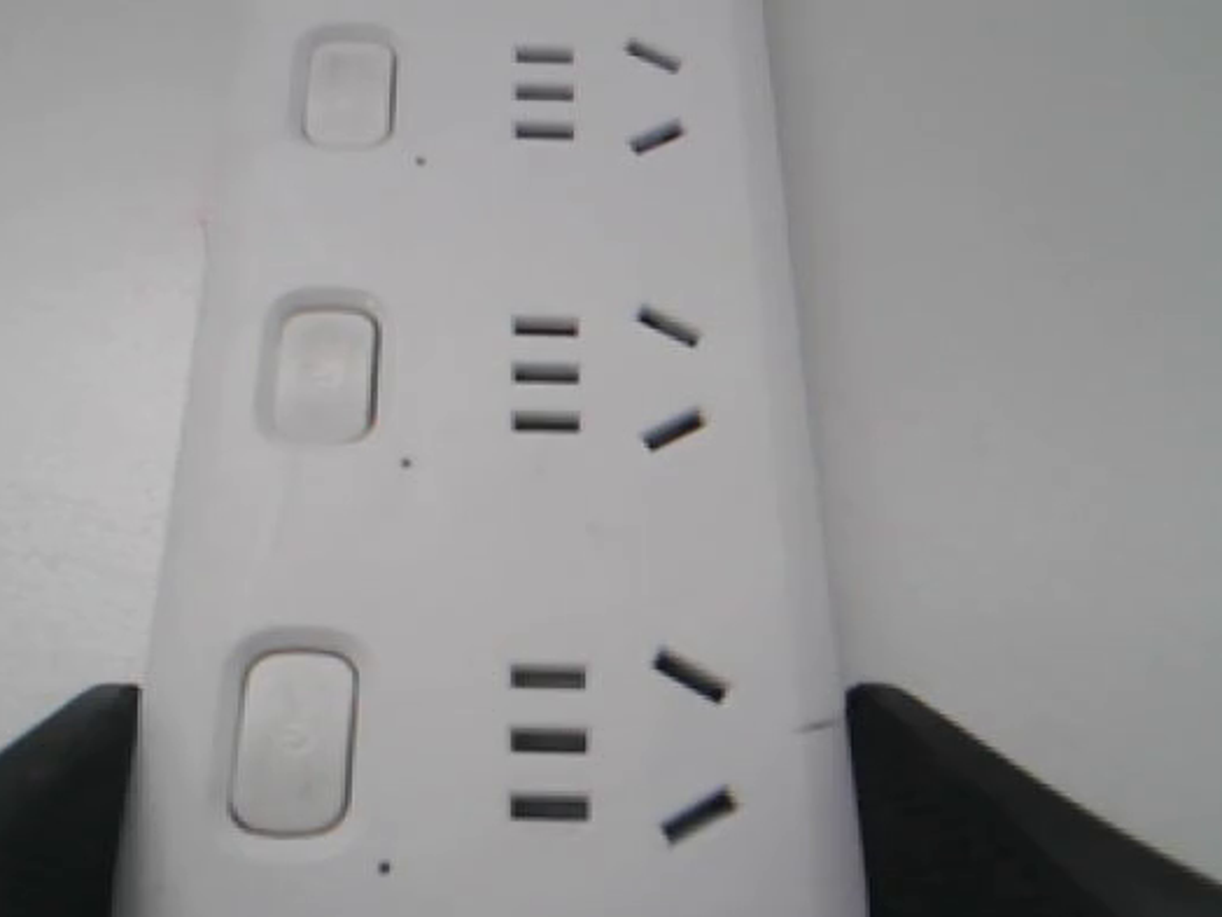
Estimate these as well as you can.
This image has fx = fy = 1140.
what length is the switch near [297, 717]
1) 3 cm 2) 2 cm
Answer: 2)
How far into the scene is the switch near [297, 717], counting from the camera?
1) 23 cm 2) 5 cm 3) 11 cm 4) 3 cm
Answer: 3)
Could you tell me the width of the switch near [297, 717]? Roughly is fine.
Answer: 1 cm
